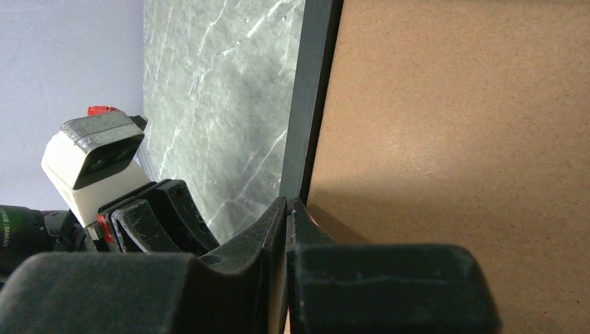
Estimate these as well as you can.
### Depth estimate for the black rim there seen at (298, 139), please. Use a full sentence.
The estimated depth of the black rim there seen at (298, 139) from the camera is 148 millimetres.

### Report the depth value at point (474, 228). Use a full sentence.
From the viewpoint of this photo, point (474, 228) is 90 millimetres away.

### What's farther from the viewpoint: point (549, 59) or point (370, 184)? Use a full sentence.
Of point (549, 59) and point (370, 184), the one farther from the camera is point (370, 184).

